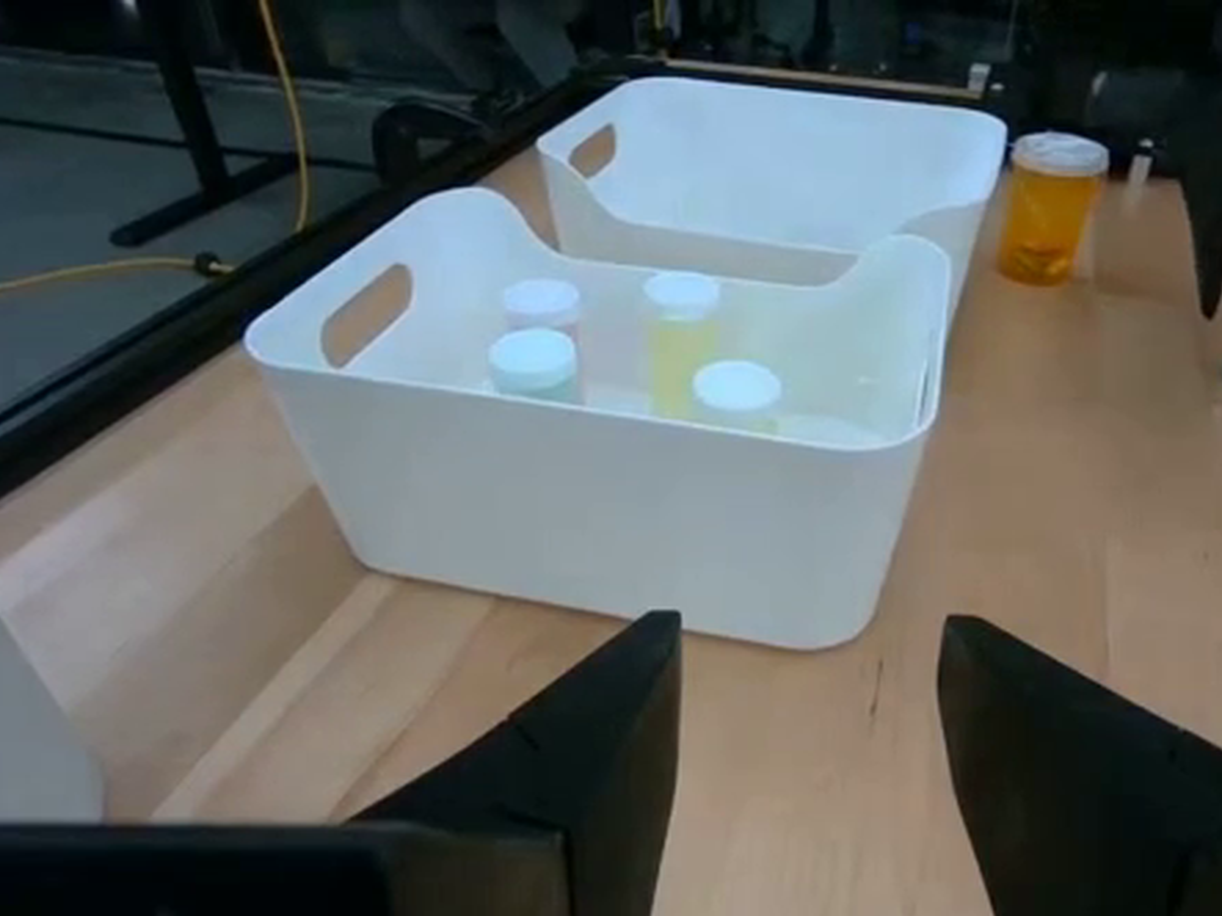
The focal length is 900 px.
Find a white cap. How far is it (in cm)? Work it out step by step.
Location: (533, 357)
Opposite edges: (489, 360), (575, 360)
Span in pixels = 575 - 489 = 86 px
True span ≈ 2.6 cm
Distance = focal length * true span / span in pixels = 900 * 2.6 / 86 = 27.2 cm
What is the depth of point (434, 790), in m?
0.06
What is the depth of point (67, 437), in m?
0.33
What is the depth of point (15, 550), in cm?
29.2
